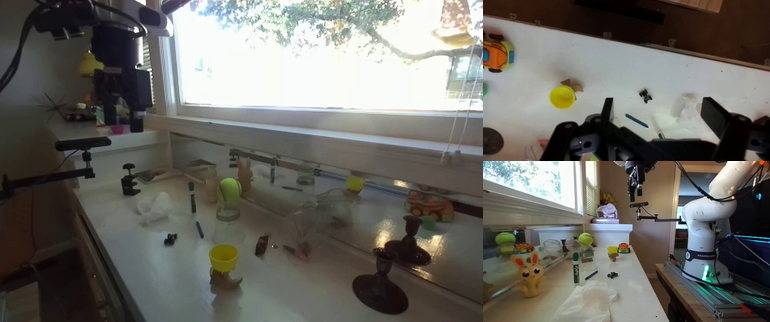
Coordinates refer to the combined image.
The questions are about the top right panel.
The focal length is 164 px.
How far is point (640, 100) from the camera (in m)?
0.498
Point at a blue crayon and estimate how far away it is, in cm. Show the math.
Location: (636, 121)
Opposite edges: (625, 114), (648, 127)
Span in pixels = sqrt((648 - 625)^2 + (127 - 114)^2) = 26 px
True span ≈ 8.6 cm
Distance = focal length * true span / span in pixels = 164 * 8.6 / 26 = 54.2 cm
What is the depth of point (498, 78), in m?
0.452
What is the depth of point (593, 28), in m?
1.253
